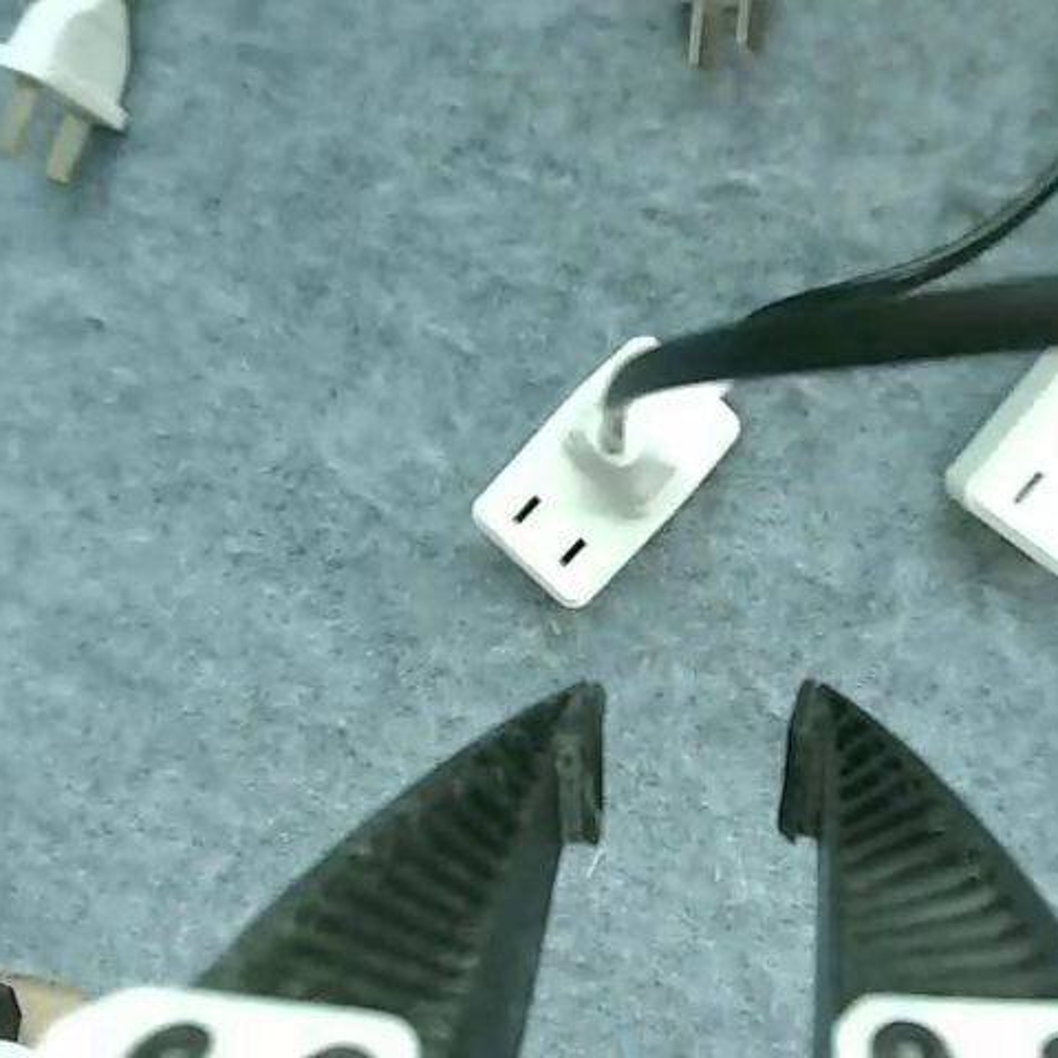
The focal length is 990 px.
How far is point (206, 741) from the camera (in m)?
0.224
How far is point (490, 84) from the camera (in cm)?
19.8
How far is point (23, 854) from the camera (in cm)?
23.3
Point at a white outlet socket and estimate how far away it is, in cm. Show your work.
Position in the image: (605, 470)
Opposite edges: (556, 413), (669, 518)
Size in pixels = √((669 - 556)² + (518 - 413)²) = 154 px
True size ≈ 2.9 cm
Depth = focal length · true size / size in pixels = 990 · 2.9 / 154 = 18.6 cm
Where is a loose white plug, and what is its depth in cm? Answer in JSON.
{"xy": [62, 67], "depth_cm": 19.0}
